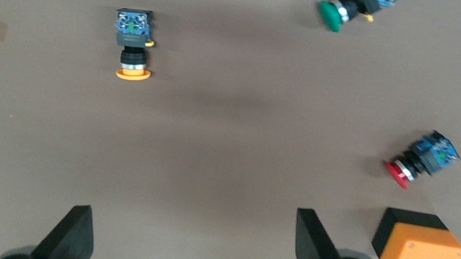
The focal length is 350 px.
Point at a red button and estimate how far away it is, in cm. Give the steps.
Pixel: (420, 159)
Endpoints: (393, 178), (450, 142)
Apparent size = √((450 - 393)² + (178 - 142)²) = 67 px
Physical size ≈ 8.0 cm
Depth = focal length · physical size / apparent size = 350 · 8.0 / 67 = 41.8 cm
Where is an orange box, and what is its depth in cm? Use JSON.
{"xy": [420, 250], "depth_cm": 42.8}
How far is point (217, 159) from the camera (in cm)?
46.6
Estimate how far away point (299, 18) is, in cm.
39.6
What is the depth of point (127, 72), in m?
0.40
